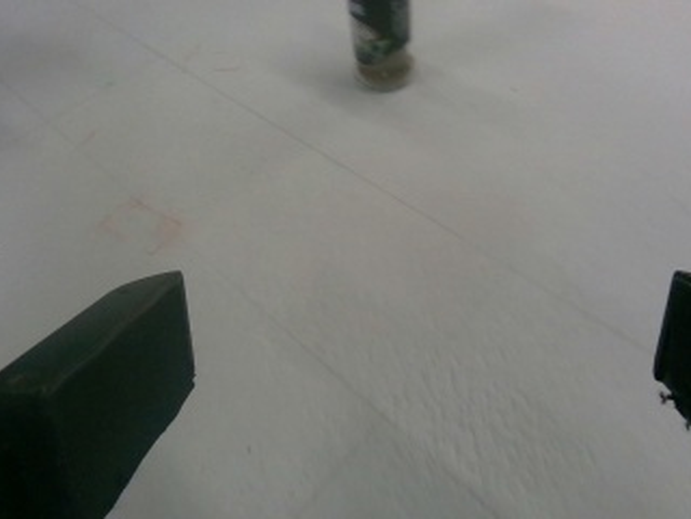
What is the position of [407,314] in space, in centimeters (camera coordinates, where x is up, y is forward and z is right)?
(-2.5, 21.3, 2.8)

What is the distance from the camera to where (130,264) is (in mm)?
252

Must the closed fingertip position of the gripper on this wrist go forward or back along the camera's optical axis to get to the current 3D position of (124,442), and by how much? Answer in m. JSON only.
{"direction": "back", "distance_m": 0.041}

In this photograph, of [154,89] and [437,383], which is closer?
[437,383]

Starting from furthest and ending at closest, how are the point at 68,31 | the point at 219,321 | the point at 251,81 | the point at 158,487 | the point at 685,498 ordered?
the point at 68,31
the point at 251,81
the point at 219,321
the point at 158,487
the point at 685,498

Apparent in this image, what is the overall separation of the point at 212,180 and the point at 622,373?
232 mm

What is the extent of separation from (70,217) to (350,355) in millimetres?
186

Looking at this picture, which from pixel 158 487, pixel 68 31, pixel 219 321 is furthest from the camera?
pixel 68 31

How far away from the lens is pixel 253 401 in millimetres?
202

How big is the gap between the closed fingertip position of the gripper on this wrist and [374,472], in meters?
0.100

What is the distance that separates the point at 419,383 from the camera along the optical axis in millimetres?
194

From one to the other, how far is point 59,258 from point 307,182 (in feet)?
0.455

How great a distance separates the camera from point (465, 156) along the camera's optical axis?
0.263 m

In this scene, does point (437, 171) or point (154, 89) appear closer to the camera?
point (437, 171)

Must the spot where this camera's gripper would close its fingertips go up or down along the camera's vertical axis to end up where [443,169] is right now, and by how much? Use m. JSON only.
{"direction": "up", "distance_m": 0.057}

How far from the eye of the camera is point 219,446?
7.62 inches

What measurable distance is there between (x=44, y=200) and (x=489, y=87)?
0.279 metres

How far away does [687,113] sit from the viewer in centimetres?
25.9

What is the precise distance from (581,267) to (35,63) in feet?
1.349

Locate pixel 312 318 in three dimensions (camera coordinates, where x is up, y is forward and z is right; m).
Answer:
(-0.027, 0.219, -0.015)

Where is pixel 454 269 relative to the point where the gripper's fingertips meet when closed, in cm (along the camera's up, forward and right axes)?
(0.2, 11.1, 3.6)

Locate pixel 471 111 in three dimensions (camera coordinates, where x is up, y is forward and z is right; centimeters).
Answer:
(9.1, 28.3, 7.8)

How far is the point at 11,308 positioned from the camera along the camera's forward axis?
247 mm

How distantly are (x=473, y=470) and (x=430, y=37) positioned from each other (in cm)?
28.6

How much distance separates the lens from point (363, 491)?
0.574 feet

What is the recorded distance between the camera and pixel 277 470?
18.4cm

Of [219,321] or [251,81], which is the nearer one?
[219,321]
